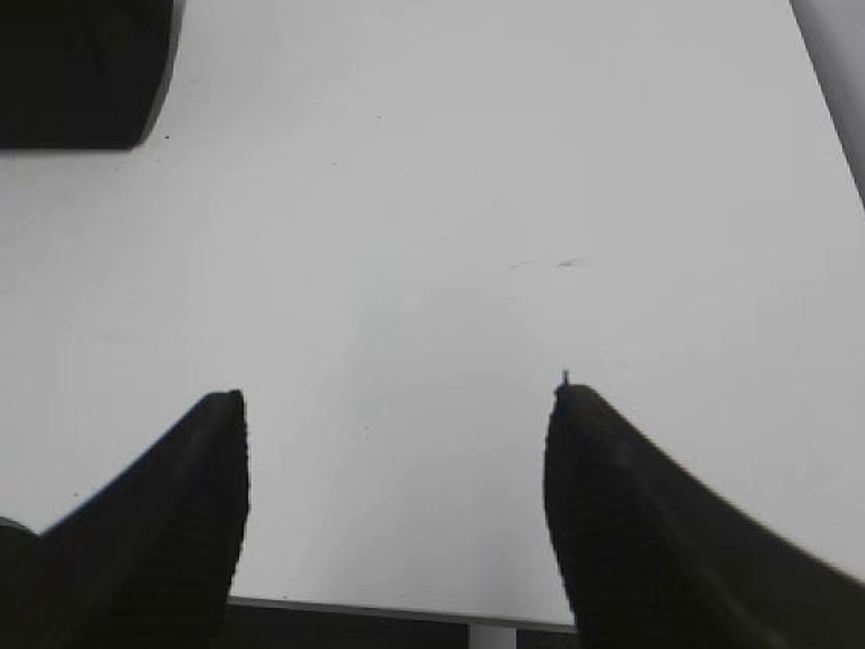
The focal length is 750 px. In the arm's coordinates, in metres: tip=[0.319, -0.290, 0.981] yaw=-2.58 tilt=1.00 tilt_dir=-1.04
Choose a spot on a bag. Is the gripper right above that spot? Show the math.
Bag: pixel (49, 46)
Going straight down, the gripper lands at: (368, 645)
Error right in the picture ≈ -0.159 m
Error up in the picture ≈ 0.257 m
Picture right, in the arm's axes = (cos(yaw), sin(yaw)) = (cos(-2.58), sin(-2.58)) = (-0.846, -0.533)
Picture up, in the arm's axes = (-sin(yaw), cos(yaw)) = (0.533, -0.846)
Move = error right · picture right + error up · picture up = -0.159 · (-0.846, -0.533) + 0.257 · (0.533, -0.846) = (0.271, -0.133) m
Target = tip + move = (0.319, -0.290) + (0.271, -0.133) = (0.590, -0.423) m
Length of the move = √(0.271² + (-0.133)²) = 0.302 m
Lined up (within 0.02 m)? 0.302 ≥ 0.02, so no
